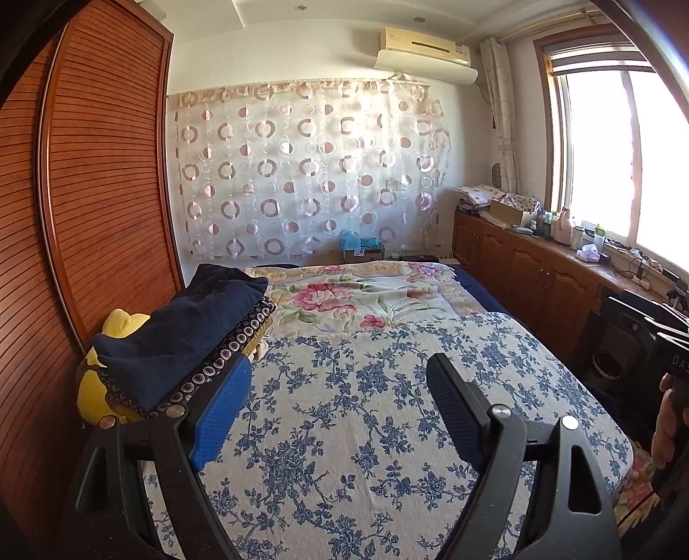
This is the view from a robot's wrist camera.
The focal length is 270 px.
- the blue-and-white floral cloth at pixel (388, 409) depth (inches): 13
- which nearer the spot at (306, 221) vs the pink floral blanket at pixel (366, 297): pink floral blanket at pixel (366, 297)
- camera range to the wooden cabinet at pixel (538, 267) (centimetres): 128
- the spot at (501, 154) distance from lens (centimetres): 172
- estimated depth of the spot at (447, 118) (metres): 1.81
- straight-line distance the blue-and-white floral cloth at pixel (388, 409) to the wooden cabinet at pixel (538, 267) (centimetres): 153
